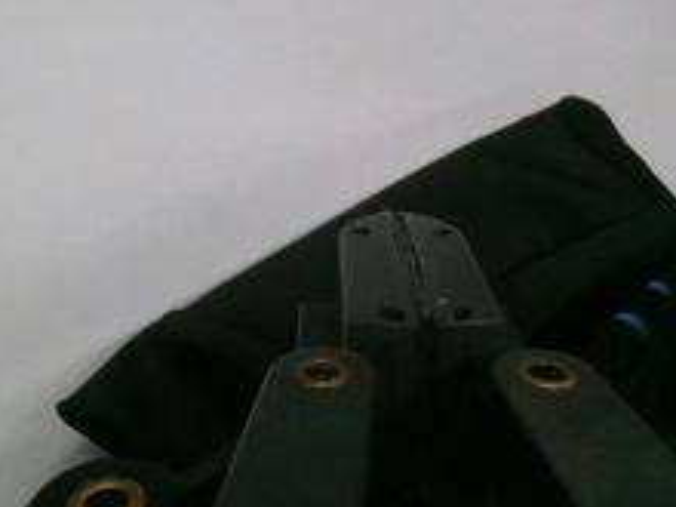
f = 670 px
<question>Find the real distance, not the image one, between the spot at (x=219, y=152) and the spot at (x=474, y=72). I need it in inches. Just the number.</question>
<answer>4.6</answer>
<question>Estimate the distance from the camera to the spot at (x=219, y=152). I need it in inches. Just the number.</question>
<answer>7.3</answer>
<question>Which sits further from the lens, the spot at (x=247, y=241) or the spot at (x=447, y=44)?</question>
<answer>spot at (x=447, y=44)</answer>
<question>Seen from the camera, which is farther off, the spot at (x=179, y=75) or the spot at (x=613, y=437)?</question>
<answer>spot at (x=179, y=75)</answer>
